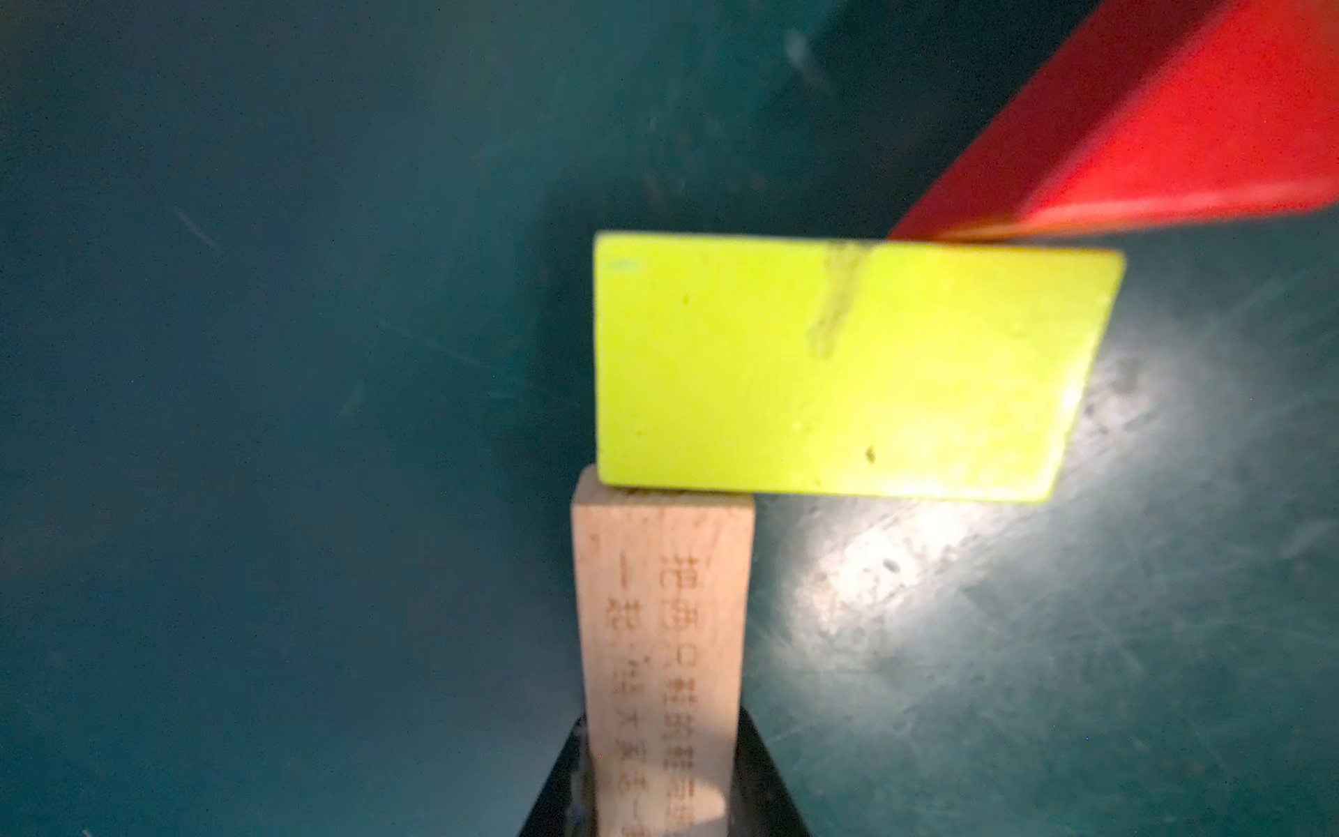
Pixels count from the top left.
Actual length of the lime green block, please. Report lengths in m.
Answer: 0.060
